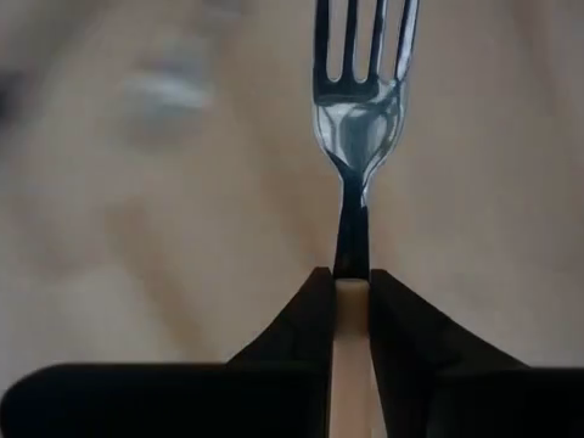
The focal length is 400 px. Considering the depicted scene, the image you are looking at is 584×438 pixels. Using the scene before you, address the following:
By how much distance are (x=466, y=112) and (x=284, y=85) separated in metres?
0.088

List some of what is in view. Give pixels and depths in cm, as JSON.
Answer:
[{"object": "fork", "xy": [358, 108], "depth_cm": 9.0}]

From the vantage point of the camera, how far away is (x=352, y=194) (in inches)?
3.72

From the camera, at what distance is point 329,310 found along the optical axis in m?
0.078

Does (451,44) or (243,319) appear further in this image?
(243,319)

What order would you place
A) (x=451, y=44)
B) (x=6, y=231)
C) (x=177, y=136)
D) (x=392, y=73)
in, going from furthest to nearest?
(x=6, y=231), (x=177, y=136), (x=451, y=44), (x=392, y=73)

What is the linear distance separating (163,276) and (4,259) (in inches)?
3.68

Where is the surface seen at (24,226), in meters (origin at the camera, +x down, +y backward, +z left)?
(0.004, -0.226, 0.146)

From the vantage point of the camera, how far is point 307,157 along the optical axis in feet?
0.643

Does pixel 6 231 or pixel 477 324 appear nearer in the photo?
pixel 477 324

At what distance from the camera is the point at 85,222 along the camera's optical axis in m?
0.220

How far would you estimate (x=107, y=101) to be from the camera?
20.8 centimetres

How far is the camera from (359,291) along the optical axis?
0.095 meters

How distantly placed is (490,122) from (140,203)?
0.181 meters

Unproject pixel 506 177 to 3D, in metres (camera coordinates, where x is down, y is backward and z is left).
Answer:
(-0.020, -0.182, -0.104)

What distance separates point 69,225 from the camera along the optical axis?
0.221 m

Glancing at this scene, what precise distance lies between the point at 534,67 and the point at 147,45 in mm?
186

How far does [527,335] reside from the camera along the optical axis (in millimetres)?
192
